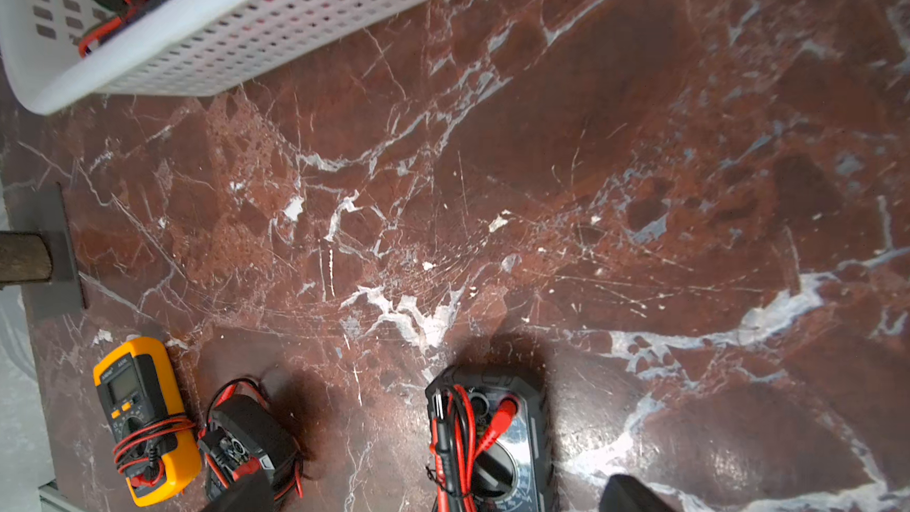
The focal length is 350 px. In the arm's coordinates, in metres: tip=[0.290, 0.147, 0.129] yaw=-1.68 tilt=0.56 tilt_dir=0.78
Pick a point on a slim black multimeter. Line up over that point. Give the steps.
Slim black multimeter: pixel (498, 461)
Spot straight below the gripper: (522, 364)
Error right in the picture ≈ -0.009 m
Error up in the picture ≈ -0.050 m
Picture right, in the arm's axes = (cos(yaw), sin(yaw)) = (cos(-1.68), sin(-1.68)) = (-0.109, -0.994)
Picture up, in the arm's axes = (-sin(yaw), cos(yaw)) = (0.994, -0.109)
Move = error right × picture right + error up × picture up = -0.009 × (-0.109, -0.994) + (-0.050) × (0.994, -0.109) = (-0.049, 0.014) m
New position = tip + move = (0.290, 0.147) + (-0.049, 0.014) = (0.241, 0.161) m
Distance to move = √((-0.049)² + 0.014²) = 0.051 m
Already lined up (within 0.02 m)? 0.051 ≥ 0.02, so no
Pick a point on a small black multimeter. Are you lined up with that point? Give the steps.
Small black multimeter: pixel (247, 433)
Spot straight below the gripper: (522, 364)
Error right in the picture ≈ -0.183 m
Error up in the picture ≈ -0.065 m
Picture right, in the arm's axes = (cos(yaw), sin(yaw)) = (cos(-1.68), sin(-1.68)) = (-0.109, -0.994)
Picture up, in the arm's axes = (-sin(yaw), cos(yaw)) = (0.994, -0.109)
Move = error right × picture right + error up × picture up = -0.183 × (-0.109, -0.994) + (-0.065) × (0.994, -0.109) = (-0.045, 0.189) m
New position = tip + move = (0.290, 0.147) + (-0.045, 0.189) = (0.245, 0.336) m
Distance to move = √((-0.045)² + 0.189²) = 0.194 m
Lined up (within 0.02 m)? 0.194 ≥ 0.02, so no
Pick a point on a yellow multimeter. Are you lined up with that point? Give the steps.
Yellow multimeter: pixel (144, 423)
Spot straight below the gripper: (522, 364)
Error right in the picture ≈ -0.340 m
Error up in the picture ≈ -0.098 m
Picture right, in the arm's axes = (cos(yaw), sin(yaw)) = (cos(-1.68), sin(-1.68)) = (-0.109, -0.994)
Picture up, in the arm's axes = (-sin(yaw), cos(yaw)) = (0.994, -0.109)
Move = error right × picture right + error up × picture up = -0.340 × (-0.109, -0.994) + (-0.098) × (0.994, -0.109) = (-0.060, 0.349) m
New position = tip + move = (0.290, 0.147) + (-0.060, 0.349) = (0.230, 0.496) m
Distance to move = √((-0.060)² + 0.349²) = 0.354 m
Lined up (within 0.02 m)? 0.354 ≥ 0.02, so no
